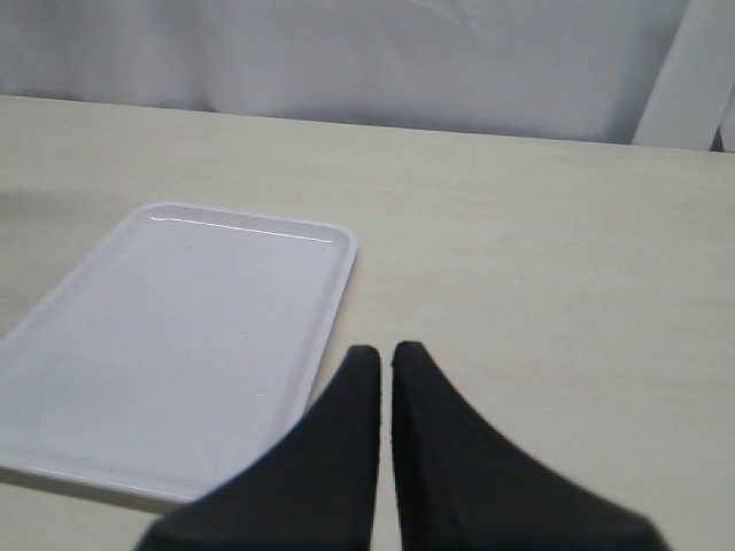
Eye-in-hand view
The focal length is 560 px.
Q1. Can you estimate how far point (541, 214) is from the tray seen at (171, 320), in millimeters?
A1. 349 millimeters

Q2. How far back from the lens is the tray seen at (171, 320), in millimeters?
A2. 394 millimeters

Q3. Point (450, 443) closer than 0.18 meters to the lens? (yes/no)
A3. Yes

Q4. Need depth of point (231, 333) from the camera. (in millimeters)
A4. 387 millimeters

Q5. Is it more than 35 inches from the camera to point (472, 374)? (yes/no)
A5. No

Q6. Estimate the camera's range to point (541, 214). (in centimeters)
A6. 54.5 centimeters

